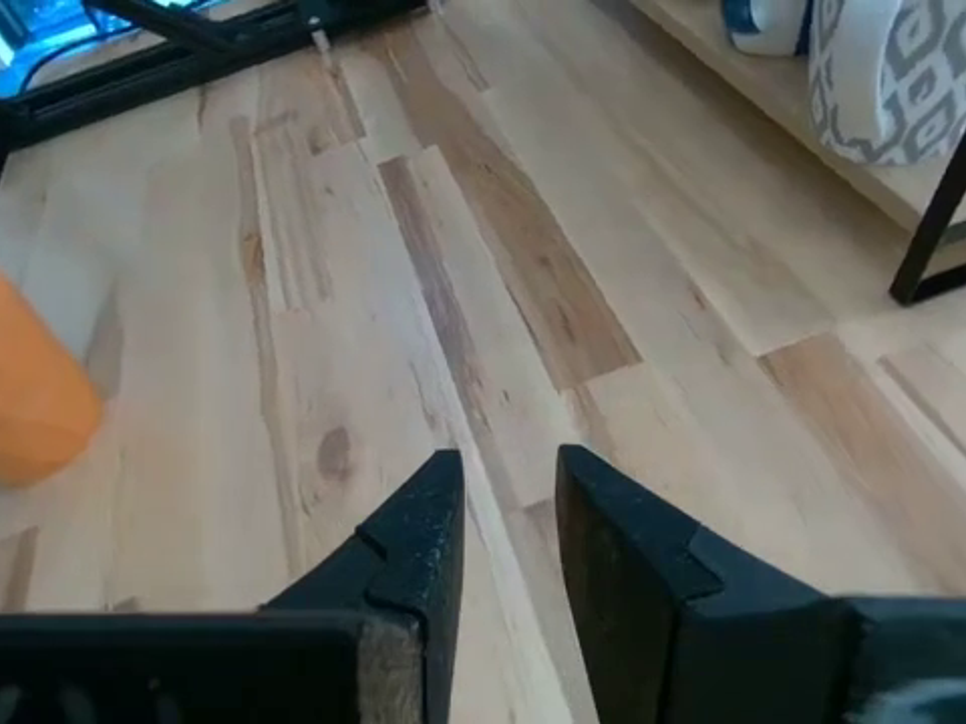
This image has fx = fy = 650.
- For alignment with the blue mug at x=771, y=37, would you move the gripper left or right?
a: right b: left
- a: right
- After going 30 in forward, am I still short of the blue mug at x=771, y=37?
a: Yes b: No
- b: No
- In this camera frame, is the blue mug at x=771, y=37 above or below where the gripper is pointing, i.e. should it move up or down?
a: down b: up
- b: up
